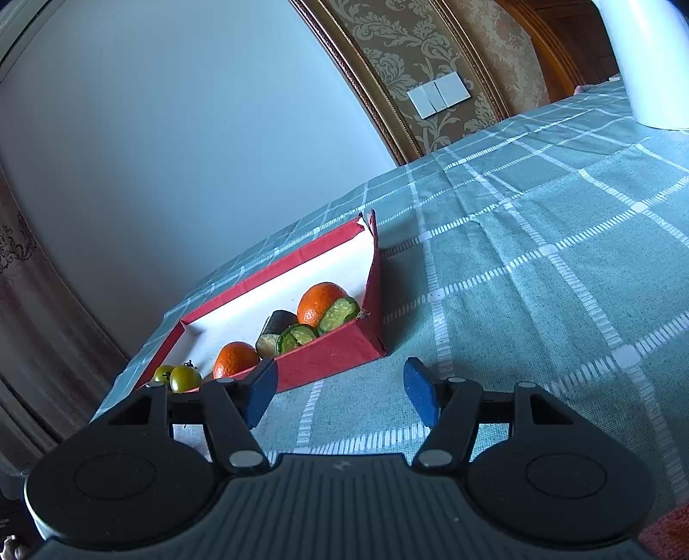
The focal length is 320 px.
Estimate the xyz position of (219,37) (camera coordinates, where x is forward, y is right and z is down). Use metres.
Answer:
(0.690, -0.358, -0.735)

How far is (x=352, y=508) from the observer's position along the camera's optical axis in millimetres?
43

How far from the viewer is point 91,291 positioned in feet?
3.123

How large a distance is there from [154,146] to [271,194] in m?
0.420

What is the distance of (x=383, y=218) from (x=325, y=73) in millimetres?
623

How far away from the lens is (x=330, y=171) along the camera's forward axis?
0.890m

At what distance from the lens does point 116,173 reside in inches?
32.48

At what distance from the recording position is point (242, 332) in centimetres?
35.4

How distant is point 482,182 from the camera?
343 mm

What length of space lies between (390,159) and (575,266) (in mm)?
807

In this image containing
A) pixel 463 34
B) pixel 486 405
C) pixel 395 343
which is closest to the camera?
pixel 486 405

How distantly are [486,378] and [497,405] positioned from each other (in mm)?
66

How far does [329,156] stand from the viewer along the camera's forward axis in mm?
873

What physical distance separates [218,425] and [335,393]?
5.37 inches

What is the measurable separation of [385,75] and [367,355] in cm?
81.2

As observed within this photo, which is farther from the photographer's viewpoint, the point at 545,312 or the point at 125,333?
the point at 125,333

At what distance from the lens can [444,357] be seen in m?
0.171

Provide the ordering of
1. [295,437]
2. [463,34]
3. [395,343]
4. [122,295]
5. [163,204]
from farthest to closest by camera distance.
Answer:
[122,295], [163,204], [463,34], [395,343], [295,437]

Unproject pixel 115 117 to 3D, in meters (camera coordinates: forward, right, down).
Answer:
(0.752, -0.736, -0.551)

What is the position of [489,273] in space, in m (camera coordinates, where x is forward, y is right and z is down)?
(0.206, 0.103, -0.009)

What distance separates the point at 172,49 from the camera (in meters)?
0.689

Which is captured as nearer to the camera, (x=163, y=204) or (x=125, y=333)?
(x=163, y=204)
